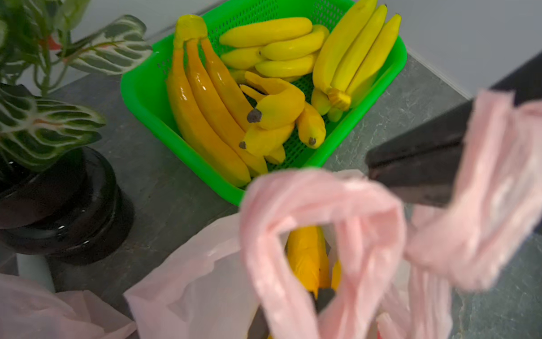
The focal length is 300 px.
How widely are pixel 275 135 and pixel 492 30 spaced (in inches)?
18.31

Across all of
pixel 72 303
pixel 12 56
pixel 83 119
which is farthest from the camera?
pixel 72 303

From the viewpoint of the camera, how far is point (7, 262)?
389 millimetres

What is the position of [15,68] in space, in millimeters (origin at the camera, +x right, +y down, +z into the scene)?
(-151, -58, 196)

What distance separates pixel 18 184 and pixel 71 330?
0.16m

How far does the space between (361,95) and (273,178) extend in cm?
41.4

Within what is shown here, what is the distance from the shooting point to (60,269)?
0.39m

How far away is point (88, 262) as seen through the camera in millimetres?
386

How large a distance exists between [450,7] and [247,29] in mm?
398

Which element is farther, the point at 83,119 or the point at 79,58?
the point at 79,58

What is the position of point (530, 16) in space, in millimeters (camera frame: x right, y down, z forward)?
(431, -237, 431)

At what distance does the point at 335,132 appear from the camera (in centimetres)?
37.3

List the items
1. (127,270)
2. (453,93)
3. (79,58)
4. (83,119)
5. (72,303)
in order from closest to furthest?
1. (83,119)
2. (79,58)
3. (72,303)
4. (127,270)
5. (453,93)

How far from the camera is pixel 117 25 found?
8.93 inches

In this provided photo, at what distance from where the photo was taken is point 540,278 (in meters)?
0.41

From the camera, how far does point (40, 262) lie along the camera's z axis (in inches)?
14.59

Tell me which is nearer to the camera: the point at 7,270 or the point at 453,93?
the point at 7,270

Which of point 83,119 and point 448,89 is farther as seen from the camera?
point 448,89

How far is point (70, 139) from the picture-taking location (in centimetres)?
19.5

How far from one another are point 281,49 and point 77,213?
1.025ft

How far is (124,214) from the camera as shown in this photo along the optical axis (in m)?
0.39

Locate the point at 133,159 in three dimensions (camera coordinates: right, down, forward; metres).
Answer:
(-0.187, -0.016, 0.448)

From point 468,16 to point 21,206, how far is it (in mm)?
676
